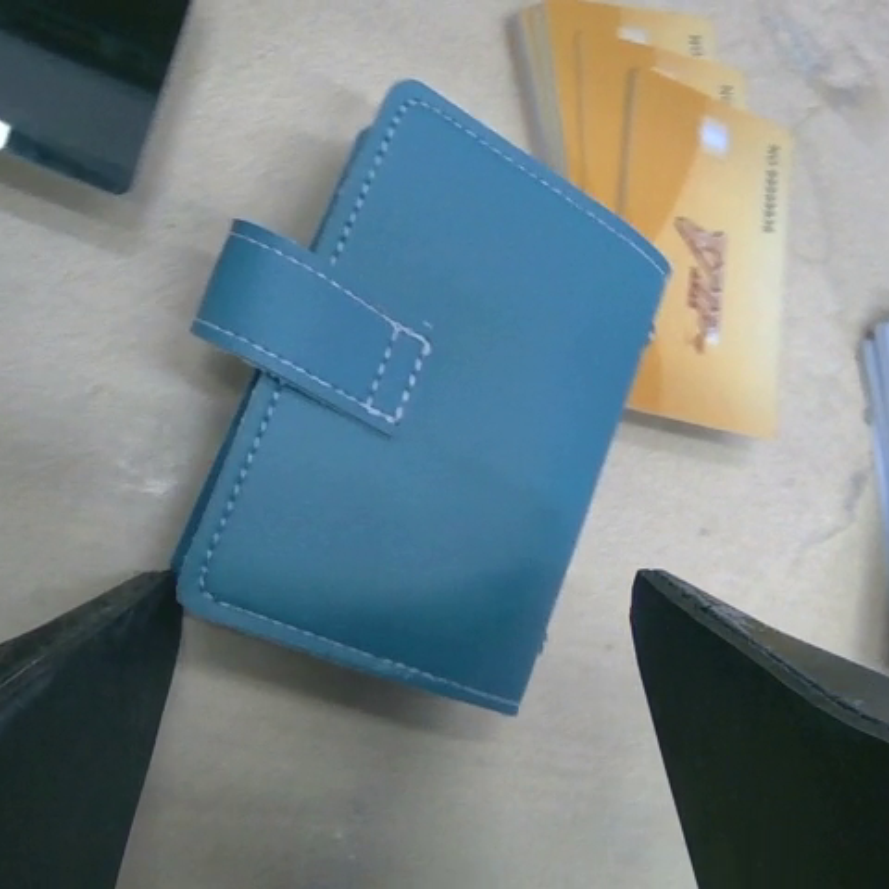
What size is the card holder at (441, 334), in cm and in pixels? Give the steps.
Physical size ≈ 10.6 cm
Edges: (310, 653), (489, 131)
Size in pixels = √((489 − 310)² + (653 − 131)²) = 552 px
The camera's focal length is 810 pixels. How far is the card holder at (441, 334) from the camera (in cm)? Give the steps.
Distance from the camera = focal length × physical size / size in pixels = 810 × 10.6 / 552 = 15.6 cm
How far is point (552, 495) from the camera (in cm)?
16.7
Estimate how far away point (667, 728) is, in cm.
12.6
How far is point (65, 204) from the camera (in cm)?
15.0
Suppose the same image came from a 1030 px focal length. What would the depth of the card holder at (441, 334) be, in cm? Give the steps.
Distance from the camera = focal length × physical size / size in pixels = 1030 × 10.6 / 552 = 19.8 cm
